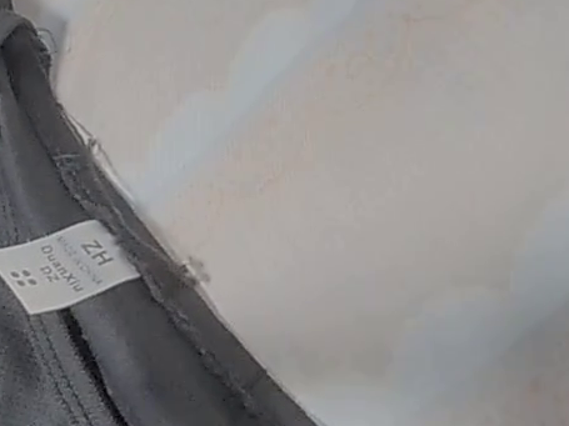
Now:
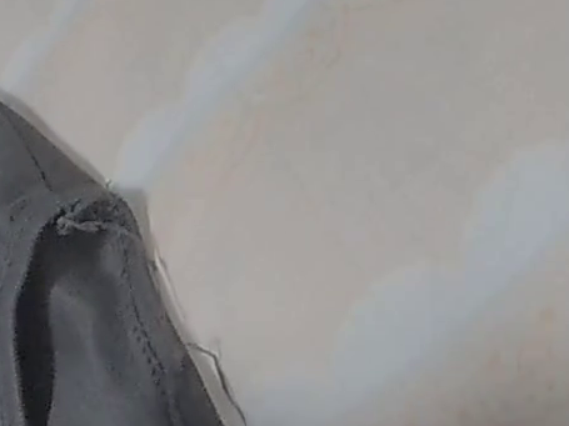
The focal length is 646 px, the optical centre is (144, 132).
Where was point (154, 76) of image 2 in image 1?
out of view
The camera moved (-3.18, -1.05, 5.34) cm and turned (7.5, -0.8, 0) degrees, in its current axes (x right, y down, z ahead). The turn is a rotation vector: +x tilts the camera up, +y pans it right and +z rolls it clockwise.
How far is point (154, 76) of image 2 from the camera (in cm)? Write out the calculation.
In image 1: out of view, so can't triangulate
Depth by eye ~ 17.0 cm
